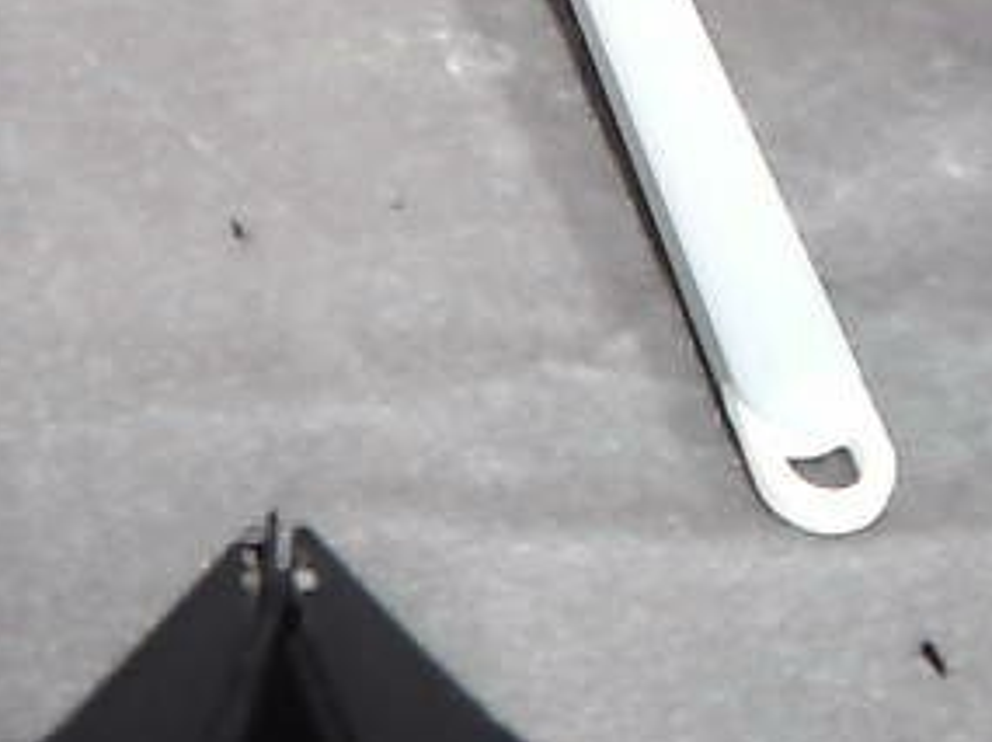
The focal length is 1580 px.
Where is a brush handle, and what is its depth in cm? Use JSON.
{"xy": [795, 398], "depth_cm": 23.0}
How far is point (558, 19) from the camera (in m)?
0.313
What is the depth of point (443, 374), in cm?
24.3
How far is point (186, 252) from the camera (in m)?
0.262
